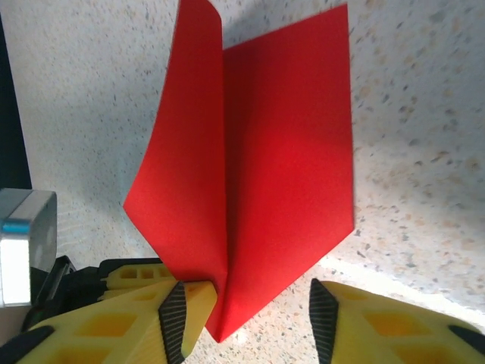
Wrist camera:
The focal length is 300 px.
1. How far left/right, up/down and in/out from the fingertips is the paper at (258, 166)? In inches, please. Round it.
0 inches to the right / 0 inches up / 3 inches forward
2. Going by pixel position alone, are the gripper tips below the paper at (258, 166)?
yes
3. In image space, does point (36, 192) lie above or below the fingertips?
above
